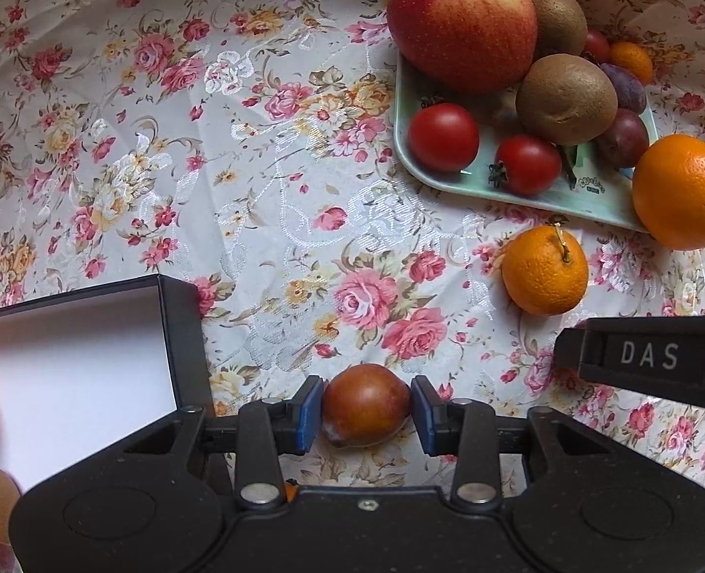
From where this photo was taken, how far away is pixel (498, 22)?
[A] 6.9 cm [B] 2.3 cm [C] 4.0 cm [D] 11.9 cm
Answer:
[D] 11.9 cm
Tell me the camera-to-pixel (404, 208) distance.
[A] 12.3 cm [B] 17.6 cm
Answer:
[B] 17.6 cm
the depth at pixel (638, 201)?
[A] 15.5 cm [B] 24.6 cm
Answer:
[A] 15.5 cm
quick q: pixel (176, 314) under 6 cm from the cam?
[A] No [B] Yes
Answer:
[A] No
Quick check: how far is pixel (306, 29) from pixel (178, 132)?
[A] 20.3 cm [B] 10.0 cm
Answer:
[B] 10.0 cm
